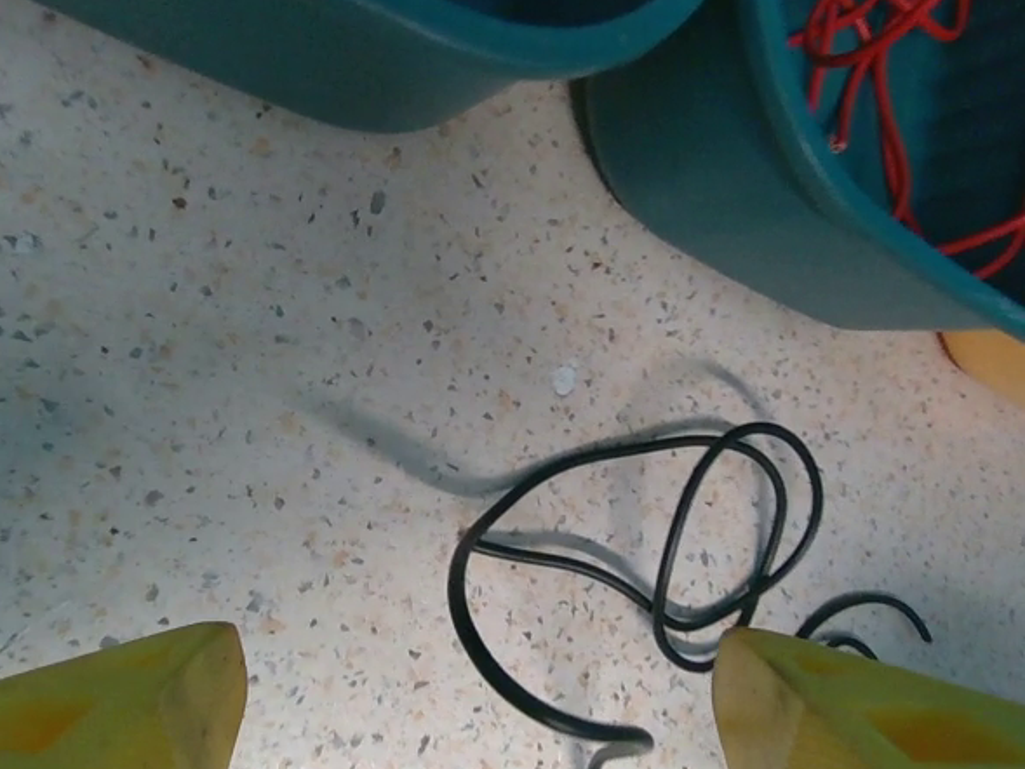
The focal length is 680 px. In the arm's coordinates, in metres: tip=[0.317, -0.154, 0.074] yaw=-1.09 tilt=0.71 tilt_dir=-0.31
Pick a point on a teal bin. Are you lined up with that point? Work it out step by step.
Teal bin: at (354, 63)
Where the gripper would land if lowered straight down: (332, 575)
Offset right in the image ~ -0.012 m (as if seen from straight overhead; perspective puts the point's pixel right of the landing spot)
Offset up in the image ~ 0.087 m
Image right, in the arm's axes = (cos(yaw), sin(yaw)) = (cos(-1.09), sin(-1.09)) = (0.462, -0.887)
Image up, in the arm's axes = (-sin(yaw), cos(yaw)) = (0.887, 0.462)
Move = offset right * image right + offset up * image up = -0.012 * (0.462, -0.887) + 0.087 * (0.887, 0.462) = (0.072, 0.051) m
New position = tip + move = (0.317, -0.154) + (0.072, 0.051) = (0.389, -0.103) m
Distance to move = sqrt(0.072**2 + 0.051**2) = 0.088 m
Lined up (within 0.02 m)? 0.088 >= 0.02, so no
